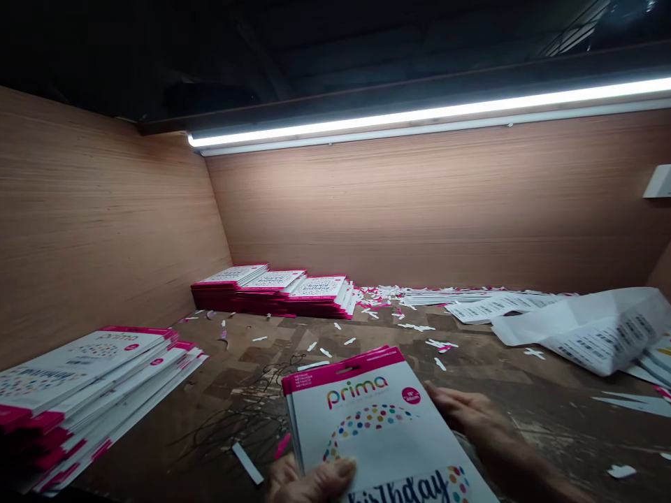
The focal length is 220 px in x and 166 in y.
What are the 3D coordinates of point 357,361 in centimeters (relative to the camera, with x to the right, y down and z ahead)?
(2.7, 17.9, 27.2)

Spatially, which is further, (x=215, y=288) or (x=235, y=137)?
(x=215, y=288)

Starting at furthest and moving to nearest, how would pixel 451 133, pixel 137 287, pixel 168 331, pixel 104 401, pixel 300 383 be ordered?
1. pixel 451 133
2. pixel 137 287
3. pixel 168 331
4. pixel 104 401
5. pixel 300 383

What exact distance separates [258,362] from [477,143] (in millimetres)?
800

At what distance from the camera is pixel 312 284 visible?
2.171 feet

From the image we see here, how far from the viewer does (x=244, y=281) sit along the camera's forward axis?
61.4cm

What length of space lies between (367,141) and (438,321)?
0.612 meters

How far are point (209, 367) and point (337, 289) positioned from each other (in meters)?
0.351

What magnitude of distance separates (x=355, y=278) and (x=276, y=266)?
279 mm

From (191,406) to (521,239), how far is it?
2.909 ft

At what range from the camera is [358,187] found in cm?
61.3

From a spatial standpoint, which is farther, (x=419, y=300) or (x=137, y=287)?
(x=419, y=300)

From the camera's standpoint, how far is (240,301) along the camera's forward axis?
59.0cm

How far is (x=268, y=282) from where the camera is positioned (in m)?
0.618

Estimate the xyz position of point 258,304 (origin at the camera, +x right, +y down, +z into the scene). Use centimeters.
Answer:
(-20.7, 18.8, 58.0)

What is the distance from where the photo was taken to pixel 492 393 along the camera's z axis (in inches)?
13.66

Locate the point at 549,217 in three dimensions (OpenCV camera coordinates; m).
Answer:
(0.567, -0.119, 0.611)

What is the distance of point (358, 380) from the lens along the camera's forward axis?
0.254 metres

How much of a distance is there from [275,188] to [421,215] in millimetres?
436

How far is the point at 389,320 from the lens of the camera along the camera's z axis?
0.547 m

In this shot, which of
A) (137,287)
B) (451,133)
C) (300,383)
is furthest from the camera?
(451,133)

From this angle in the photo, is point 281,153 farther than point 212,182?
No

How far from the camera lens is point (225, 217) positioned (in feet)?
2.315
